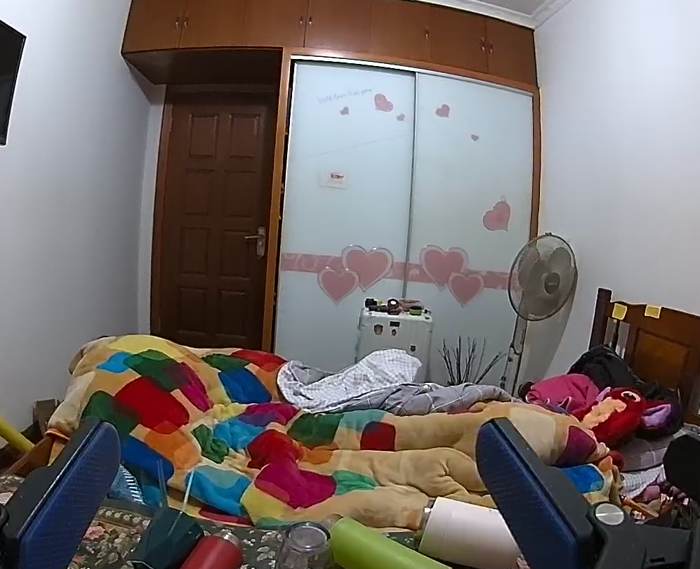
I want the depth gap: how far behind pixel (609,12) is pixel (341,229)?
0.87 metres
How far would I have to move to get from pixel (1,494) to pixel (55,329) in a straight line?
1.48 metres
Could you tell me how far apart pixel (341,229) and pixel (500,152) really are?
1.07 metres
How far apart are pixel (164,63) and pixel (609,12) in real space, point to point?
2.59 metres
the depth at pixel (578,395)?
1.42 metres
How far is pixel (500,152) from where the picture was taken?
2.39 metres
